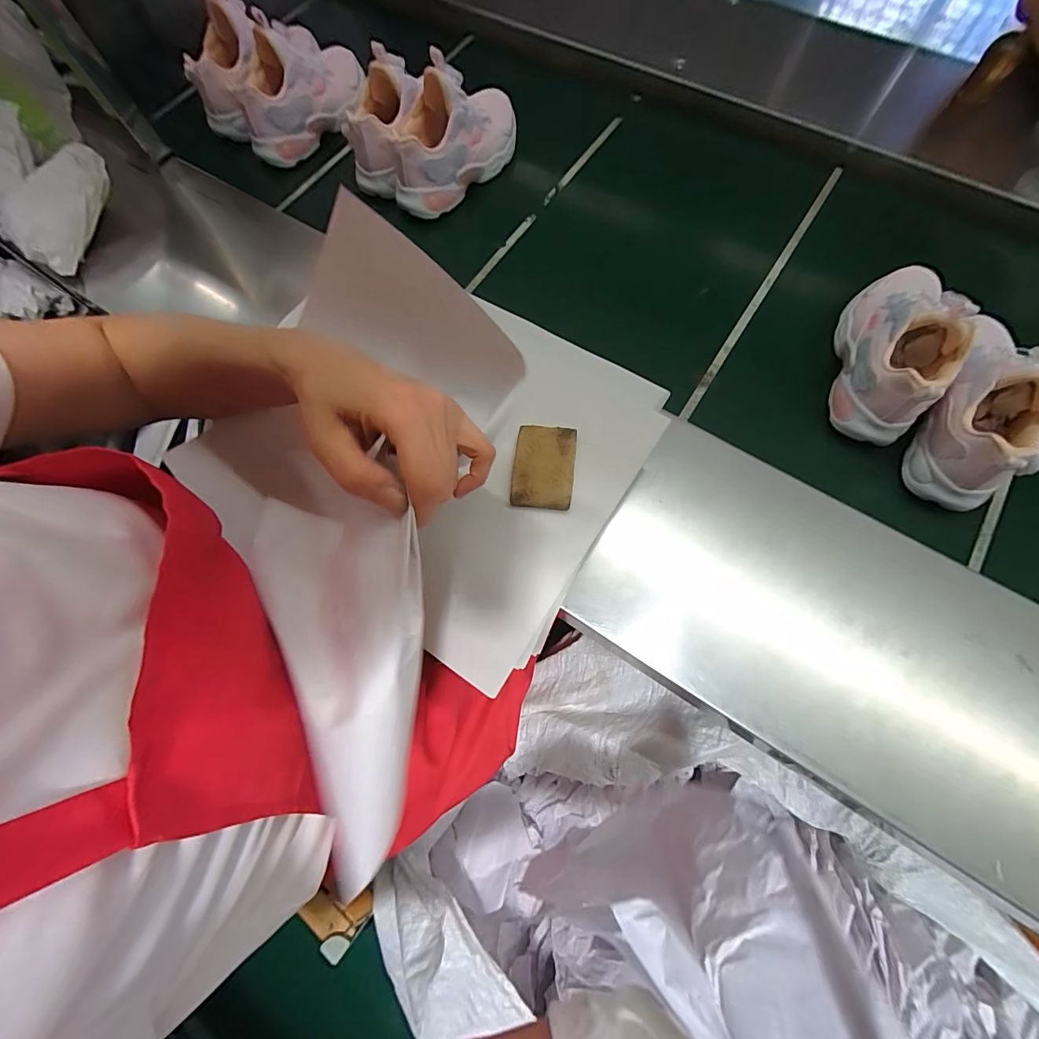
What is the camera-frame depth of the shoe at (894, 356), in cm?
45.2
